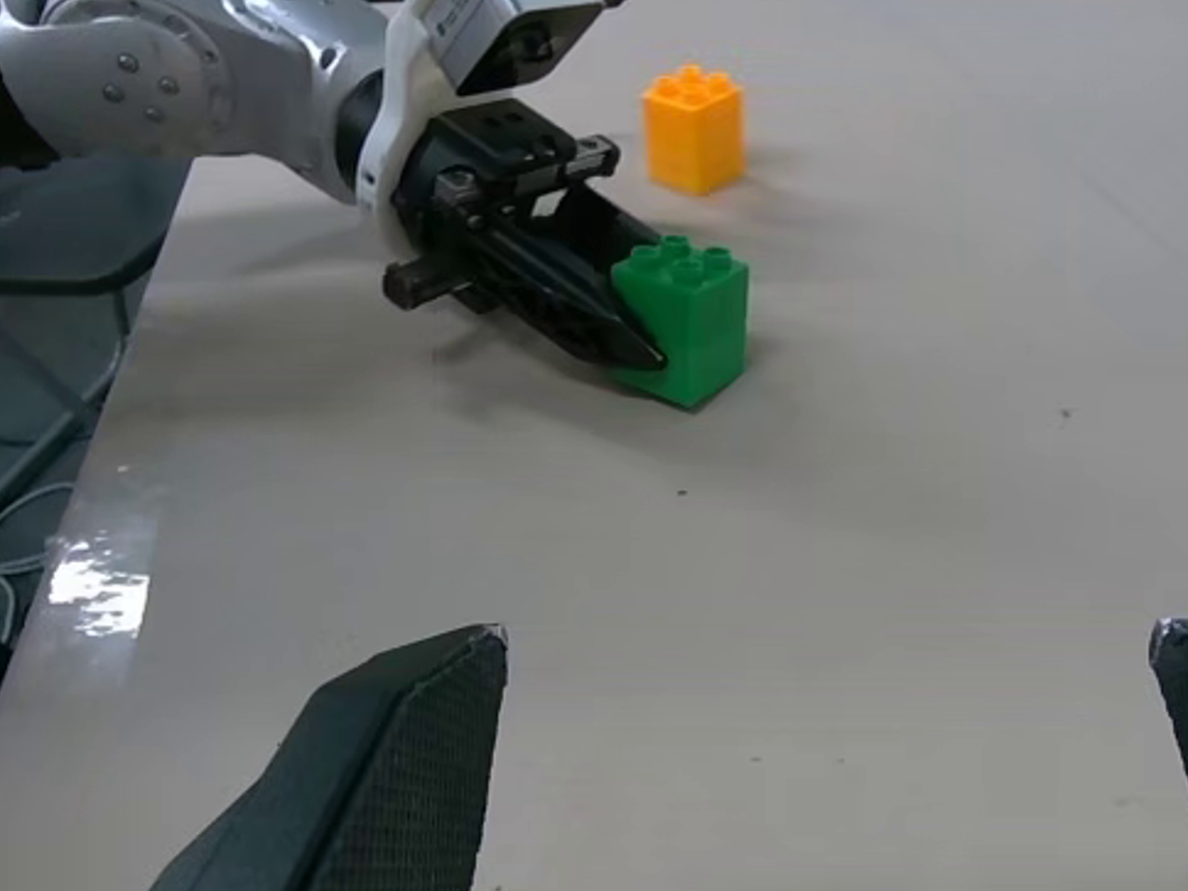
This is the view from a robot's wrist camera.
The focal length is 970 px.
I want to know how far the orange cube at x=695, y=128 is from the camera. ~387mm
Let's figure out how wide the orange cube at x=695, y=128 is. ~43mm
